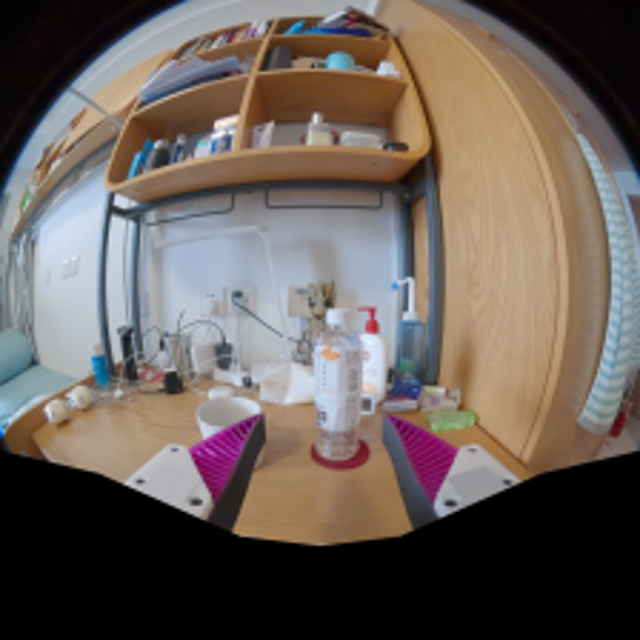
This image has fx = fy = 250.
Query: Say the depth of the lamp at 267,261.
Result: Around 68.8 centimetres.
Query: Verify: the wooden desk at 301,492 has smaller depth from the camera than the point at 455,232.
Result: Yes.
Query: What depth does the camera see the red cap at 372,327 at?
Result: 49.1 centimetres from the camera.
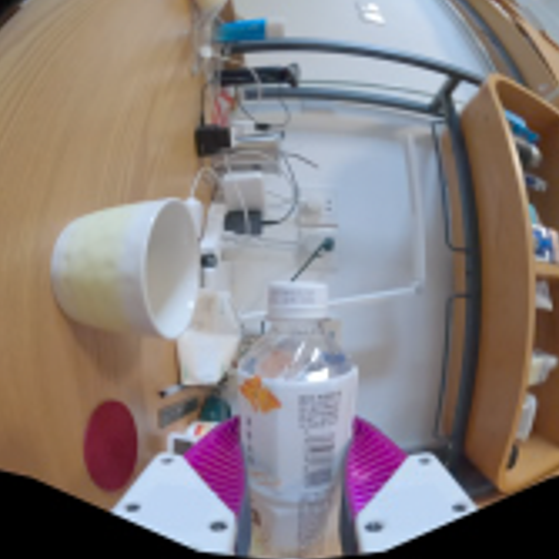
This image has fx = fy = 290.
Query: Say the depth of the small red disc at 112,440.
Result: Around 19.5 centimetres.
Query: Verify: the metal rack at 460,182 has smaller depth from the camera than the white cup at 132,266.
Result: No.
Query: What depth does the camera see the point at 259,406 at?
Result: 10.0 centimetres from the camera.
